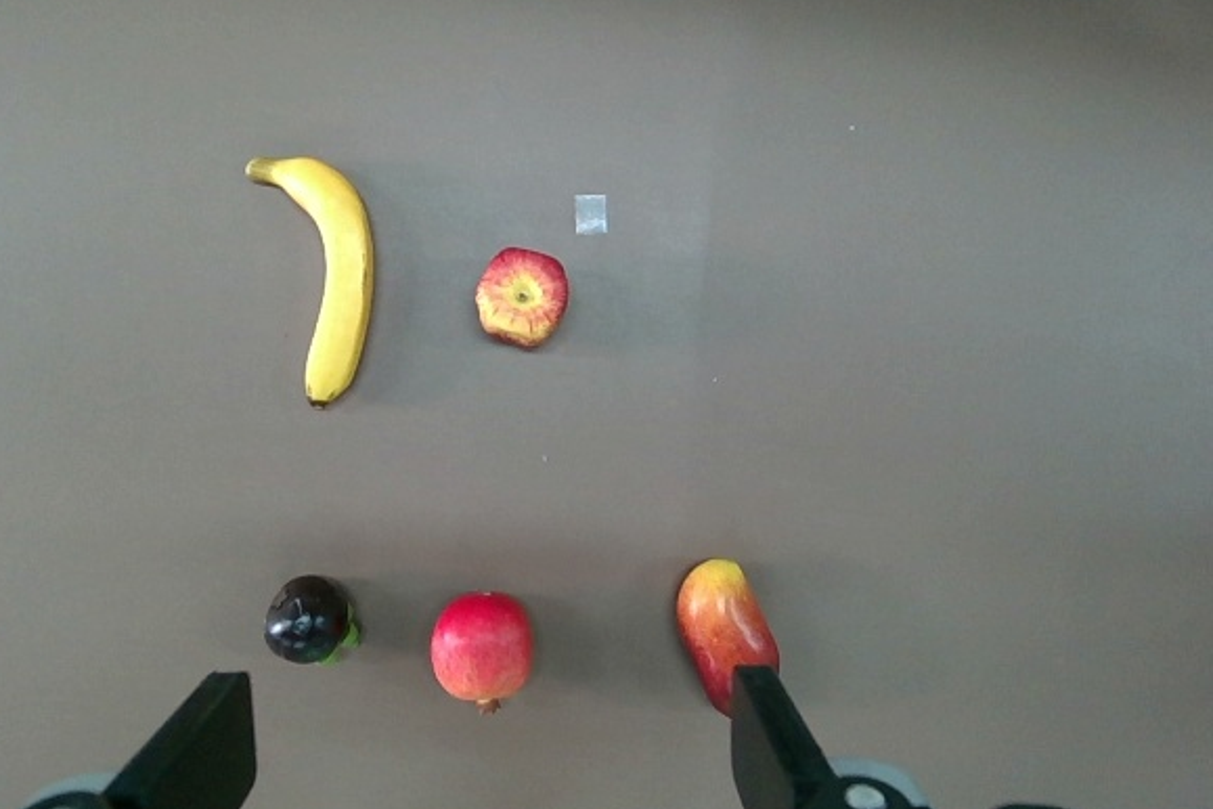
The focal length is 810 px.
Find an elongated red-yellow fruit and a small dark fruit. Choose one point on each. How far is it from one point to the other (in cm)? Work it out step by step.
Elongated red-yellow fruit: pixel (725, 633), depth ≈ 59.1 cm
Small dark fruit: pixel (309, 619), depth ≈ 57.9 cm
Gap in the image plane ≈ 30.1 cm
Depth gap = 59.1 − 57.9 = 1.2 cm
Distance = √(gap in the image plane² + depth gap²) = √(30.1² + 1.2²) = 30.1 cm
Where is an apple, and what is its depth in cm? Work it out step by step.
Pixel: (524, 298)
Edge pixels: (507, 342), (536, 252)
Apparent size = √((536 − 507)² + (342 − 252)²) = 95 px
Real size ≈ 6.7 cm
Distance = focal length × real size ÷ apparent size = 810 × 6.7 ÷ 95 = 57.1 cm
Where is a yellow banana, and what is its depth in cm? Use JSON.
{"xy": [338, 277], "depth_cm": 59.0}
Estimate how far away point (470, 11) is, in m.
0.62
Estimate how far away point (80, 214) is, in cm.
61.6
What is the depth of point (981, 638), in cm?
65.1
